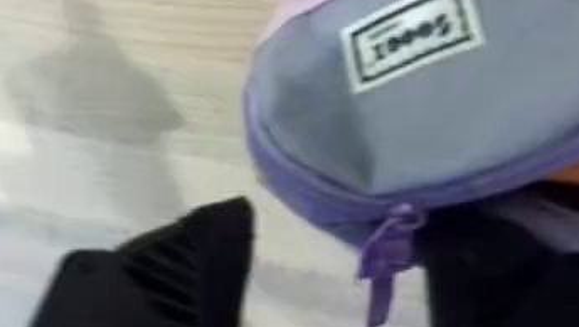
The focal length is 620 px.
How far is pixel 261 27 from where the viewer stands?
23.6 cm

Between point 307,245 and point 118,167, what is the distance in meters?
0.09

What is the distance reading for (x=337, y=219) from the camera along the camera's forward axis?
0.19 meters

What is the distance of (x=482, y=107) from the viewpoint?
0.567 feet

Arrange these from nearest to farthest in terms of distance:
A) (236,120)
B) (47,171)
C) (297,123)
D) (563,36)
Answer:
1. (563,36)
2. (297,123)
3. (236,120)
4. (47,171)

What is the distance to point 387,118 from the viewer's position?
0.18 metres

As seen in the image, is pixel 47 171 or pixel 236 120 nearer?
pixel 236 120

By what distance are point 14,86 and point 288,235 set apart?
0.469ft

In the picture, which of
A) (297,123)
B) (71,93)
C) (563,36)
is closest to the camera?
(563,36)

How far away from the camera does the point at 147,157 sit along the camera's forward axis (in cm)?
28.0

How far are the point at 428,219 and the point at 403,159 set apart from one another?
0.02 meters

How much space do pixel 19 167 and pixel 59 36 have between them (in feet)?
0.25

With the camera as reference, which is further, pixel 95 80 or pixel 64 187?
pixel 64 187

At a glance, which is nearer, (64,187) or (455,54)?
(455,54)

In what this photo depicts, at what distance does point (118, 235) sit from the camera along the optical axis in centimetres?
30.6

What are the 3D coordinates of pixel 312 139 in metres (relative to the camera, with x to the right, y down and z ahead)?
(0.007, -0.007, 0.190)

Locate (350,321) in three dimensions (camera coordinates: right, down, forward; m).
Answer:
(0.028, 0.072, 0.277)

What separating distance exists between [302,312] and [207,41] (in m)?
0.13

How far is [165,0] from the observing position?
0.25 m

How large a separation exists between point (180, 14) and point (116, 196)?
3.84 inches

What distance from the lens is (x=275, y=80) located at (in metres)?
0.20

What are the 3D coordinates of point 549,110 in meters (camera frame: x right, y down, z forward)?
(0.072, -0.015, 0.166)

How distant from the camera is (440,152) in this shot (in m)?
0.17
